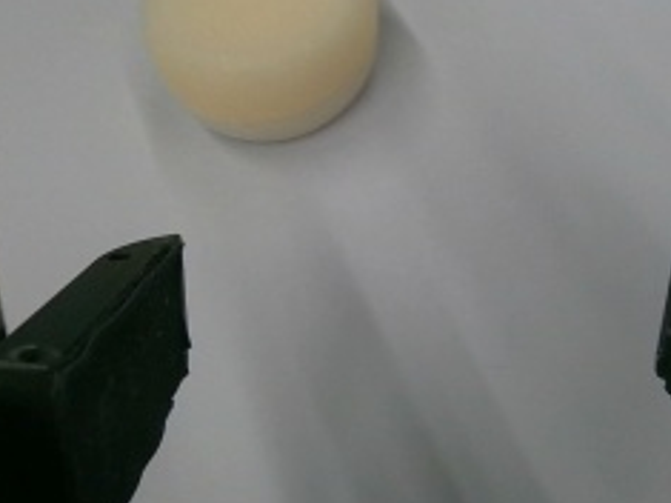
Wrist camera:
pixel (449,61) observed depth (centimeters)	18
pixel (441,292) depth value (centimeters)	16
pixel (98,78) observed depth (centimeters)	20
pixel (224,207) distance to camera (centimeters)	18
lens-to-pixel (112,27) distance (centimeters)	21
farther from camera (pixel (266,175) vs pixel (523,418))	pixel (266,175)
